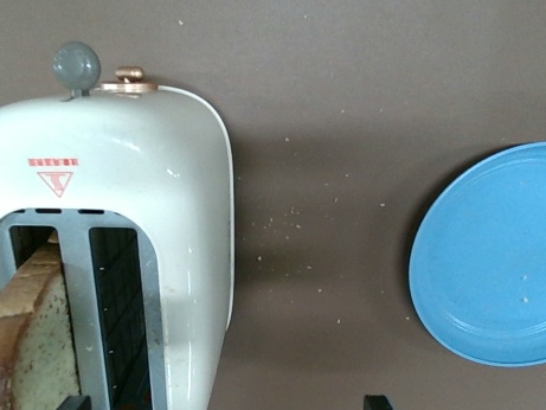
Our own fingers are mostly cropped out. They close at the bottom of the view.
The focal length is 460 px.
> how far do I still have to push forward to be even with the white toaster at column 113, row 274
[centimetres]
10.3 centimeters
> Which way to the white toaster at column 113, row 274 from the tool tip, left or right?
Left
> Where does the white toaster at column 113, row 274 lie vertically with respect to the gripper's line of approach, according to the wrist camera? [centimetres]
Up by 2.9 centimeters
